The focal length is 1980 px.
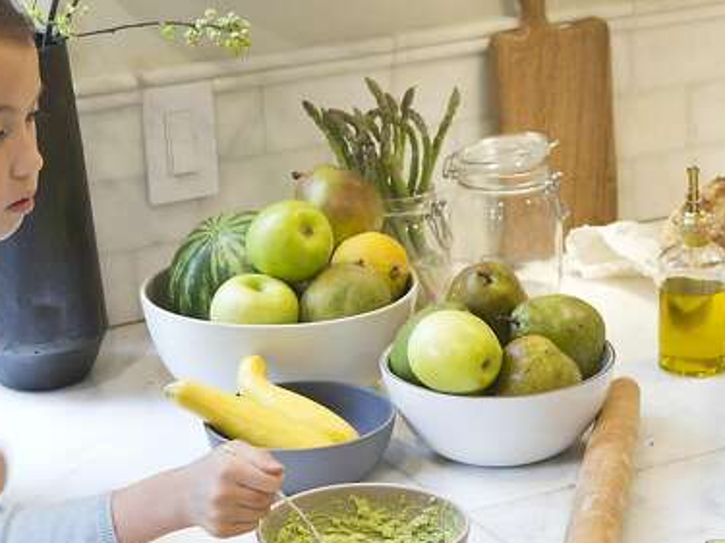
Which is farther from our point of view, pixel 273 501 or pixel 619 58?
pixel 619 58

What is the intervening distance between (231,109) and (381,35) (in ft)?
0.73

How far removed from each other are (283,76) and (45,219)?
0.46m

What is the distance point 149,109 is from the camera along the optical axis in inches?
95.5

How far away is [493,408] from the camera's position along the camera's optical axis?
1.92 metres

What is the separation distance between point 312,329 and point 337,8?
600 millimetres

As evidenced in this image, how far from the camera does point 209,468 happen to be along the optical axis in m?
1.66

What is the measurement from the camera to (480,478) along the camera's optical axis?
6.41ft

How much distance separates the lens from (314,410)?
191 centimetres

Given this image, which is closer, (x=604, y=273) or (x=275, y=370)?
(x=275, y=370)

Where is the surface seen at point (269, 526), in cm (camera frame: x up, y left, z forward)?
(-22, 8, 173)

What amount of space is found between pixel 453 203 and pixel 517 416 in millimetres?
606

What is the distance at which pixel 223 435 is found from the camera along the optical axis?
1.90 meters

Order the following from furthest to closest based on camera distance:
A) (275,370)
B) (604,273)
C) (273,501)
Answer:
(604,273) > (275,370) > (273,501)

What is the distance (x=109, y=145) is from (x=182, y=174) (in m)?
0.10

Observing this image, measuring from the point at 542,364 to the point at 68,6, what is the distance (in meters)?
0.80

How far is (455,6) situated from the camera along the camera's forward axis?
8.42ft

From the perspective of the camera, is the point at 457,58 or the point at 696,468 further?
the point at 457,58

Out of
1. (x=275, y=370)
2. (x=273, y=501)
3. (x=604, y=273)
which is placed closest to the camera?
(x=273, y=501)

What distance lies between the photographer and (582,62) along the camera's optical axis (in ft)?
8.59

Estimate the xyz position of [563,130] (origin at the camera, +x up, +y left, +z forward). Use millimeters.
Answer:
(189, -268, 2630)

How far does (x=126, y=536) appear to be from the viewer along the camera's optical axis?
170 centimetres

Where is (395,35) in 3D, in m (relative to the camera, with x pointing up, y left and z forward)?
(0.30, -0.04, 2.52)
